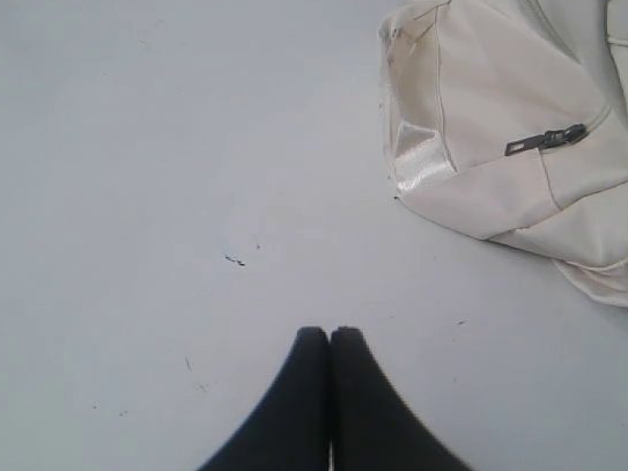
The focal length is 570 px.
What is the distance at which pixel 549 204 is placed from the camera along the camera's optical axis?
0.897ft

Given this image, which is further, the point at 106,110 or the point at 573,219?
the point at 106,110

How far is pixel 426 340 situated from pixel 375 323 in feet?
0.085

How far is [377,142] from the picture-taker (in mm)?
403

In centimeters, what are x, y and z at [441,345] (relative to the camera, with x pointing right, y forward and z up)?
(6.1, 27.3, -5.2)

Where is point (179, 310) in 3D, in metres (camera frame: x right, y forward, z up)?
(-0.069, 0.296, -0.039)

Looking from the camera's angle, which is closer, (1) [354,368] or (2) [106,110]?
(1) [354,368]

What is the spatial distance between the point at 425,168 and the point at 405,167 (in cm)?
1.6

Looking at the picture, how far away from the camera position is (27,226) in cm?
35.1

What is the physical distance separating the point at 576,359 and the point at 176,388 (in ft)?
0.602

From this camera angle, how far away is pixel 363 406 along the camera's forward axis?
8.4cm

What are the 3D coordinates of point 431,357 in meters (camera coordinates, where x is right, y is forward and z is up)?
(0.055, 0.268, -0.057)

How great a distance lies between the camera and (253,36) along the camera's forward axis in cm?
54.5

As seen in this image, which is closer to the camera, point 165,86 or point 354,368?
point 354,368

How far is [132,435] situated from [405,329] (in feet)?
0.433

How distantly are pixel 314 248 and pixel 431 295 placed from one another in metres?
0.072

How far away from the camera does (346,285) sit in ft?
0.997

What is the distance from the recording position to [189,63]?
509 millimetres

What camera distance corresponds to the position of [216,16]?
0.585 meters

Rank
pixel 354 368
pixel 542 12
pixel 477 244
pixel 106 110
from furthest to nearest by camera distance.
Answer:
pixel 106 110, pixel 477 244, pixel 542 12, pixel 354 368

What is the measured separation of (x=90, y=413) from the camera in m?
0.255

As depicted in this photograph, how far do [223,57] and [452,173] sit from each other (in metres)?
0.279

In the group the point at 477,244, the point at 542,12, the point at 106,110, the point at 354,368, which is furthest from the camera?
the point at 106,110
